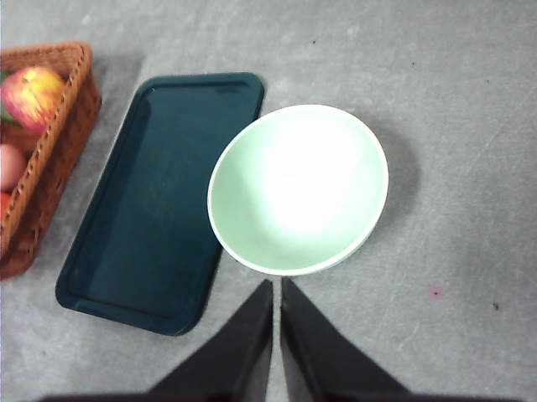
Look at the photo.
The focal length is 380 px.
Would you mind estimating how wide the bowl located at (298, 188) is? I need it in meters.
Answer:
approximately 0.136m
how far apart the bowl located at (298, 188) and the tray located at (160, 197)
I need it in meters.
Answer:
approximately 0.141m
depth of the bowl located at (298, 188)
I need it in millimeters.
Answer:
approximately 341mm
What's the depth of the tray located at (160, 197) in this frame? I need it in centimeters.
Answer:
approximately 37.9cm
